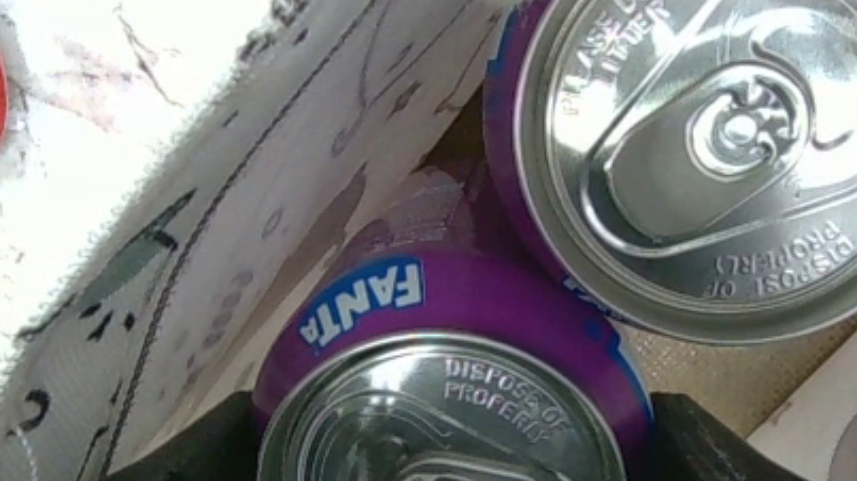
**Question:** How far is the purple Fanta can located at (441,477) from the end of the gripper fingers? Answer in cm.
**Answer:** Distance is 3.4 cm.

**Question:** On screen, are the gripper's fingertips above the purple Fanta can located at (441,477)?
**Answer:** Yes.

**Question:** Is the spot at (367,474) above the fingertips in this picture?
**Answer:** No.

